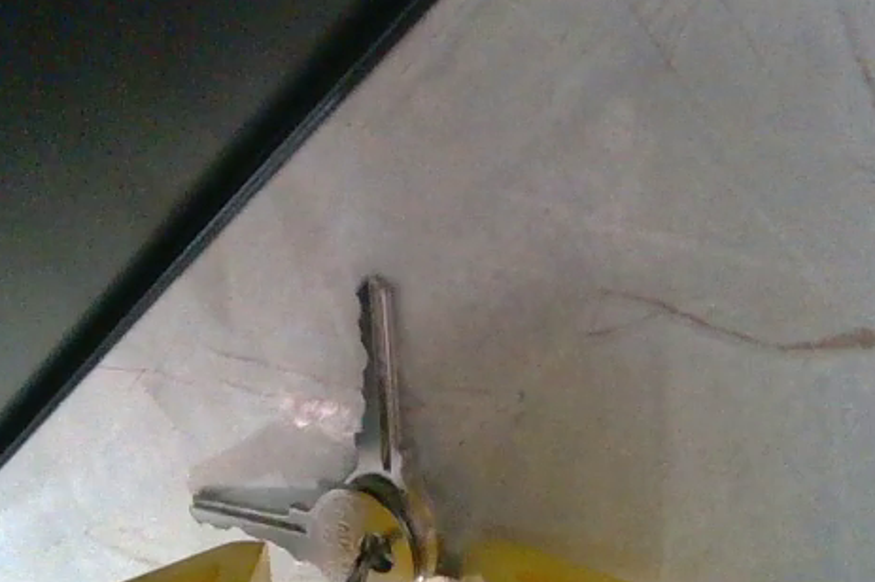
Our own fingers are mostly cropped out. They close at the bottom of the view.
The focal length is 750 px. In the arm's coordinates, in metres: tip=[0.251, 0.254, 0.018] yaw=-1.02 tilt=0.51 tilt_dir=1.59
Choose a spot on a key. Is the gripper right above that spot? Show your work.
Key: at (377, 384)
Spot straight below the gripper: (379, 560)
Gap right in the image: about -0.001 m
Gap up in the image: about 0.023 m
Image right, in the arm's axes = (cos(yaw), sin(yaw)) = (cos(-1.02), sin(-1.02)) = (0.523, -0.852)
Image up, in the arm's axes = (-sin(yaw), cos(yaw)) = (0.852, 0.523)
Move = gap right * image right + gap up * image up = -0.001 * (0.523, -0.852) + 0.023 * (0.852, 0.523) = (0.019, 0.013) m
Target = tip + move = (0.251, 0.254) + (0.019, 0.013) = (0.270, 0.267) m
Distance to move = sqrt(0.019^2 + 0.013^2) = 0.023 m
Lined up (within 0.02 m)? 0.023 >= 0.02, so no
